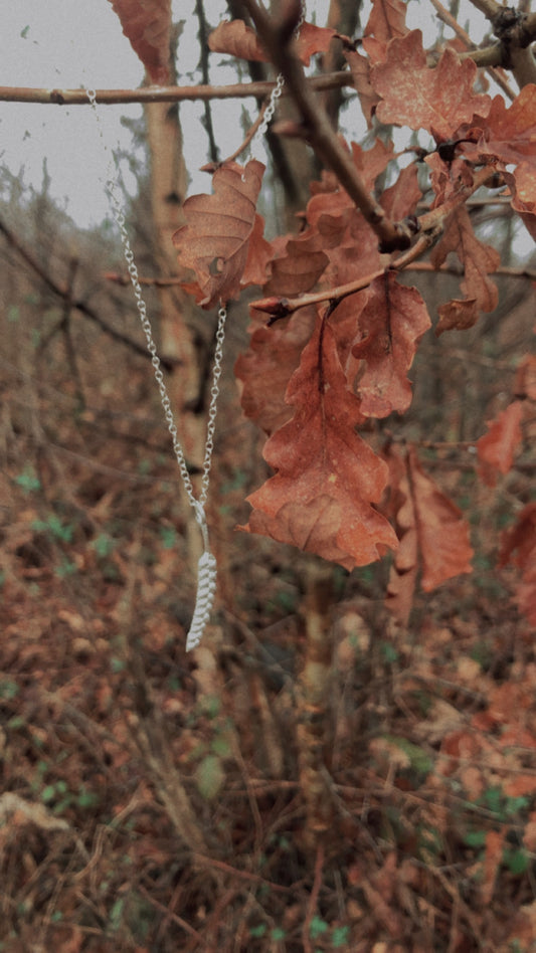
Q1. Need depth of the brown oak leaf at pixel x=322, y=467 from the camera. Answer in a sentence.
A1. The depth is 20.1 centimeters.

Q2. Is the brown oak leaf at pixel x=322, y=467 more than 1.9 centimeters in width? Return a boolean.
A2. True

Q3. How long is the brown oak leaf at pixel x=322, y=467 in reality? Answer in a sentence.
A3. I make the brown oak leaf at pixel x=322, y=467 about 7.0 centimeters.

